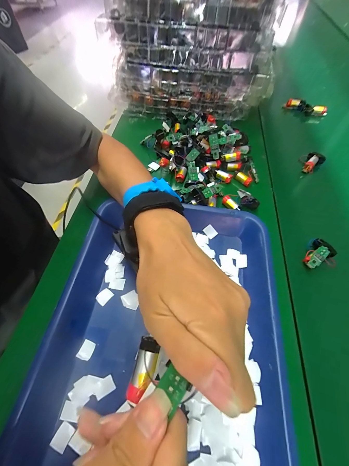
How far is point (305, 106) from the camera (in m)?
0.52
